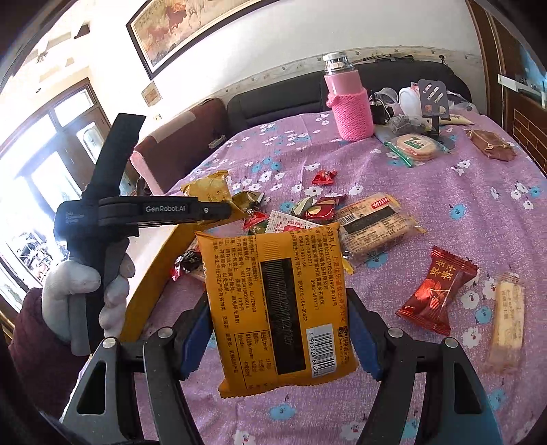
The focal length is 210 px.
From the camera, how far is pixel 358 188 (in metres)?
0.265

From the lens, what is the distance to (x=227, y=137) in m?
1.631

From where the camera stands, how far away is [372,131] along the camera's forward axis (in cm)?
36.4

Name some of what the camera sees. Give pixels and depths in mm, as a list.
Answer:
- orange pack (277, 301): 96 mm

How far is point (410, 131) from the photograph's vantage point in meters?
0.313

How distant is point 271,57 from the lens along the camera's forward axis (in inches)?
49.05

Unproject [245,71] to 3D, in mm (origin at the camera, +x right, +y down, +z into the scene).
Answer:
(-291, -1423, 1395)

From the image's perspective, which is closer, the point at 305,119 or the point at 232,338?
the point at 232,338

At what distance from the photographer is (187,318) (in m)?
0.082

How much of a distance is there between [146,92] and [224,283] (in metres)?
2.904

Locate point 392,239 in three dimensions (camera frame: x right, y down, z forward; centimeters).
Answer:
(11.0, 0.3, 18.4)

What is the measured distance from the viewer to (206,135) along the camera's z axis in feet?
5.055

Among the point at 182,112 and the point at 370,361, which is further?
the point at 182,112

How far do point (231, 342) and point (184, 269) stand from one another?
174mm

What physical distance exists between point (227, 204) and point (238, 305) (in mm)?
151

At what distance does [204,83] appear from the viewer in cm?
156.9

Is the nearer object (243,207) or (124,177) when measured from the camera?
(243,207)

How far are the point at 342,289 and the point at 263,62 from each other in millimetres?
1893
